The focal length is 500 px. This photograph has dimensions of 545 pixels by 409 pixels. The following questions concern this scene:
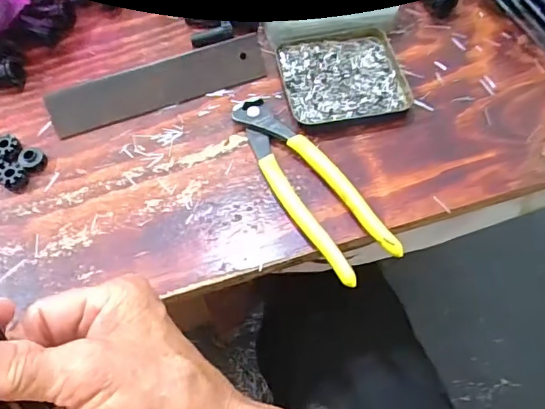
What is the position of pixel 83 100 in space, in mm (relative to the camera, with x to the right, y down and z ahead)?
(-150, -82, 396)

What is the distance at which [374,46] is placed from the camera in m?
0.427

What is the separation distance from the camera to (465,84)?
1.351ft

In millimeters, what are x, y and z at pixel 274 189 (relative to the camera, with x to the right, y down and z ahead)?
(1, -11, 361)

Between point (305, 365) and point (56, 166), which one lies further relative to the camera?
point (305, 365)

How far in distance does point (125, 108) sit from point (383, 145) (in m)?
0.209

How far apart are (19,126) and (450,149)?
34.4 cm

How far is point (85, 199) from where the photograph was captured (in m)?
0.373

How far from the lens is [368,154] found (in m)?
0.380

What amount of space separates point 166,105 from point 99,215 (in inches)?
4.26

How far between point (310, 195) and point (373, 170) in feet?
0.171

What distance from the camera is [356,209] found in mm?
344

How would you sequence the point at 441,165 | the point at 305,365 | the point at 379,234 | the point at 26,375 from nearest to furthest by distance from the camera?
the point at 26,375 < the point at 379,234 < the point at 441,165 < the point at 305,365

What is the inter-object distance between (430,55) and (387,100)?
0.069 metres

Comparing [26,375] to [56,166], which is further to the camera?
[56,166]

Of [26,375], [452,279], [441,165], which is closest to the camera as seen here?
[26,375]

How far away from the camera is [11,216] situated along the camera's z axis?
366 mm

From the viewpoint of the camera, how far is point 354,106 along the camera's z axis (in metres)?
0.397

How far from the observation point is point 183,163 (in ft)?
1.262

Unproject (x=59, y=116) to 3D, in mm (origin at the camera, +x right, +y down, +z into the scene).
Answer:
(-168, -69, 394)

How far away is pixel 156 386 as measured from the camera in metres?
0.209

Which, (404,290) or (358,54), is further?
(404,290)

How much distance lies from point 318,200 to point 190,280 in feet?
0.353
